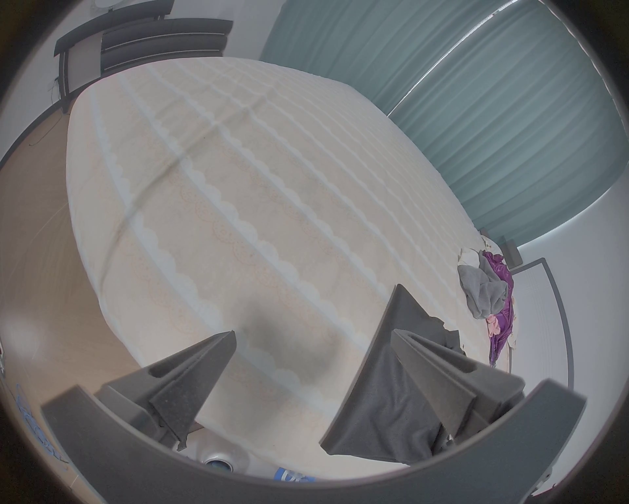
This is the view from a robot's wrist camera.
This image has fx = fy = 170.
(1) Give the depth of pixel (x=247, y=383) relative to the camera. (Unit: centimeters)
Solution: 10.9 centimeters
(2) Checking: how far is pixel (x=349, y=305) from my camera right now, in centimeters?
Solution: 18.4 centimeters
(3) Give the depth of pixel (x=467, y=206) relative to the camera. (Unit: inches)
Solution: 45.4 inches
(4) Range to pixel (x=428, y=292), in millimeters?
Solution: 276 millimeters
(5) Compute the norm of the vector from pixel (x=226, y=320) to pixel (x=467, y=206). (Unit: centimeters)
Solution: 182.7 centimeters
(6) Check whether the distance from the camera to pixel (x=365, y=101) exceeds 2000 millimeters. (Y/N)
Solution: N
